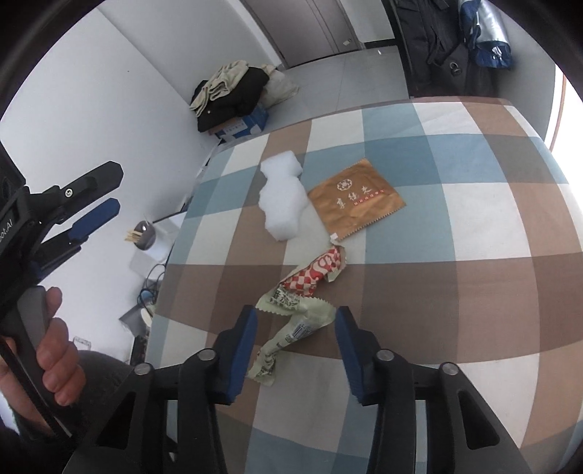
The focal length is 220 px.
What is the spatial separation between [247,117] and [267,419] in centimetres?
136.6

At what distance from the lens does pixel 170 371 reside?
0.07m

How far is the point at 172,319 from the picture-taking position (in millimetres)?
203

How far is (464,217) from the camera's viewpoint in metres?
0.12

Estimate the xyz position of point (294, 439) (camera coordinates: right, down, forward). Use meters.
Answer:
(-0.001, 0.122, 0.110)

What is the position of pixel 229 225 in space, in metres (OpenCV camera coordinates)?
(-0.069, -0.028, 0.223)

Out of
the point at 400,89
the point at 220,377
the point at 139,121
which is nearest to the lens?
the point at 220,377

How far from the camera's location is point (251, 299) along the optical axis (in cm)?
17.2

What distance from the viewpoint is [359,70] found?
1192 millimetres

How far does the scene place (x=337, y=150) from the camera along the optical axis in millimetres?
205

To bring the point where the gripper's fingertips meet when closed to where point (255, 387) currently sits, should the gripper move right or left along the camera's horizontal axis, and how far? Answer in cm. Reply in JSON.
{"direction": "left", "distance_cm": 3.1}

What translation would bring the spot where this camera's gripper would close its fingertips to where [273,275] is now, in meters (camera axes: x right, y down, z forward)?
(-0.019, -0.019, 0.044)

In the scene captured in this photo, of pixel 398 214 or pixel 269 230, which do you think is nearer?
pixel 398 214

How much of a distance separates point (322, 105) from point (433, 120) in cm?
118.2

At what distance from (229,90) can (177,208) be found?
658 millimetres

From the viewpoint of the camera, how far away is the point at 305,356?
135 mm

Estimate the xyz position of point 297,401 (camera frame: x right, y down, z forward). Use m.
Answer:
(0.000, 0.096, 0.123)

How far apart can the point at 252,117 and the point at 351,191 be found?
1.26 metres

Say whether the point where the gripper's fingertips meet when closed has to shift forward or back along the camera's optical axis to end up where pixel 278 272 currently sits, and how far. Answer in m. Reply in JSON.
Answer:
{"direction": "forward", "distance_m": 0.043}

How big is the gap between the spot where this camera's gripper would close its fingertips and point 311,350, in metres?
0.03

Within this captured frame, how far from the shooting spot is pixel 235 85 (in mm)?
879

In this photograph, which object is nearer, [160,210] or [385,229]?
[385,229]

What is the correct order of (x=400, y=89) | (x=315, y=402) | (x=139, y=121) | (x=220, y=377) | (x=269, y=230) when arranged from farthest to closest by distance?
(x=400, y=89) → (x=139, y=121) → (x=269, y=230) → (x=315, y=402) → (x=220, y=377)

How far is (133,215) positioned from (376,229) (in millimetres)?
1047

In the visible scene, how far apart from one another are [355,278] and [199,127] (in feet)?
4.24

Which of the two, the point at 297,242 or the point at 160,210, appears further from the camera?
the point at 160,210

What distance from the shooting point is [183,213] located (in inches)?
30.59
